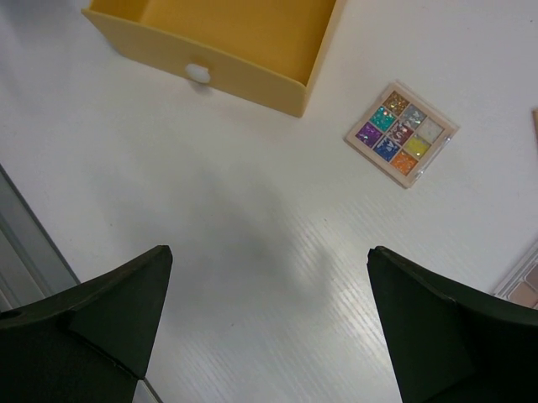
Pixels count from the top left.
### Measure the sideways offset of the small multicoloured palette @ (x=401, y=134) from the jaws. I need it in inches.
4.5 inches to the right

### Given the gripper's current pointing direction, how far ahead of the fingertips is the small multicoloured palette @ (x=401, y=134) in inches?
6.0 inches

